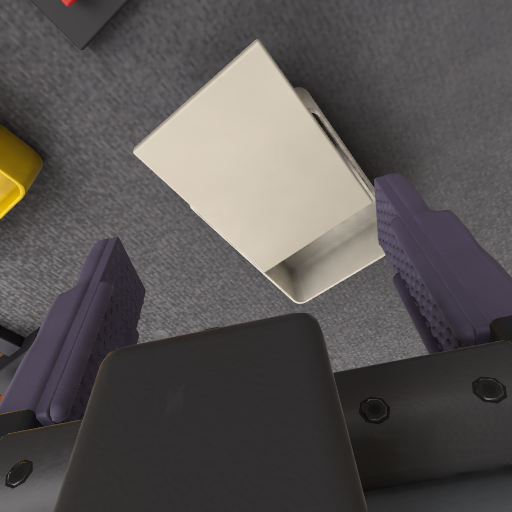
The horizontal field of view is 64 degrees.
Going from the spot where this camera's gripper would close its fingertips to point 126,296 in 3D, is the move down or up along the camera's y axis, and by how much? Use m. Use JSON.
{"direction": "down", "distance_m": 0.021}

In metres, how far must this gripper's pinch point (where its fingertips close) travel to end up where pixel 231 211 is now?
0.16

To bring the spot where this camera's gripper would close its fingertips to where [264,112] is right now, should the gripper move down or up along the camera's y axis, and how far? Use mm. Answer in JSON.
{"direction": "up", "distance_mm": 88}

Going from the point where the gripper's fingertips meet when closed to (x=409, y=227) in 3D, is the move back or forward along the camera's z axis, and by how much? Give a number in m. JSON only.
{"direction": "back", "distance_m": 0.040}

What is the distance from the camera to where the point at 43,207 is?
365 mm

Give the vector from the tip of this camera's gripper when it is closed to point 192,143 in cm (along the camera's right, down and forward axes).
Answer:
(-4.1, -7.0, 12.2)

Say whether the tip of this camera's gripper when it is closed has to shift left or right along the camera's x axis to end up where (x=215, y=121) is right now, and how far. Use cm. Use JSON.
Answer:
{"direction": "left", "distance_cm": 2.5}

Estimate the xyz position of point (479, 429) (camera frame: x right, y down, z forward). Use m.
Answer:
(0.032, 0.025, 0.060)

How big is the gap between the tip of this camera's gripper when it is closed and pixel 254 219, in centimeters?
16.8

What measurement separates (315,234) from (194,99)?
0.470ft

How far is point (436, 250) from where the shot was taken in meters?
0.11

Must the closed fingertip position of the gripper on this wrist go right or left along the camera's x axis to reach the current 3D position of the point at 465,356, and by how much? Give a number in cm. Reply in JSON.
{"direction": "right", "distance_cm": 3.7}

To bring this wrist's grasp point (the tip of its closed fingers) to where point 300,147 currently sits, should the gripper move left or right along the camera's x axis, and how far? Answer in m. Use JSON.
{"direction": "right", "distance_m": 0.033}

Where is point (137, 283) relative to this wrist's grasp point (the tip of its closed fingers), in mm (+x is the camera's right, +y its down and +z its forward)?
(-44, 17, 3)

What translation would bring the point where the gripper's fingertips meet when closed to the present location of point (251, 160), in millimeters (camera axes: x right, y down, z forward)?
(-1, -61, 135)

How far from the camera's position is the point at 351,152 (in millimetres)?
361

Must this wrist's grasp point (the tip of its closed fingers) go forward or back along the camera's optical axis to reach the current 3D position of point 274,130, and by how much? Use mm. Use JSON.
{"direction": "forward", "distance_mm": 122}

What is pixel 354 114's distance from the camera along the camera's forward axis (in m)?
0.34

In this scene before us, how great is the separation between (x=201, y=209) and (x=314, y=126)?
10.2cm
